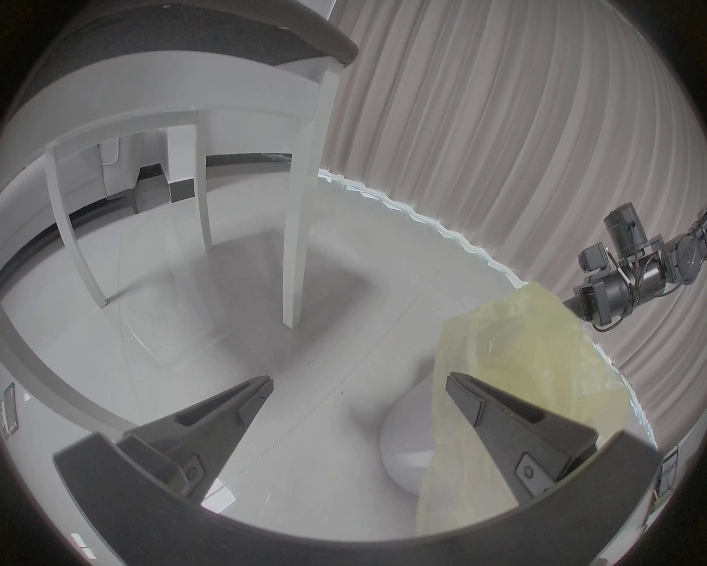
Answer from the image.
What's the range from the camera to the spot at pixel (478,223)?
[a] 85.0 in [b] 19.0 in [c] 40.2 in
c

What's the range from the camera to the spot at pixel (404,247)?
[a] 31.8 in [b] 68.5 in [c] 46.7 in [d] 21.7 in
a

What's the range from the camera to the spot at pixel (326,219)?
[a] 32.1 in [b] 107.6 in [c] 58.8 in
a

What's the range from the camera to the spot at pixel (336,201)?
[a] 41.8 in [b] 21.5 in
a

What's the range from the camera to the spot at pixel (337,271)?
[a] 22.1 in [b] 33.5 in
a

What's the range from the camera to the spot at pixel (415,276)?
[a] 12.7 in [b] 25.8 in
b

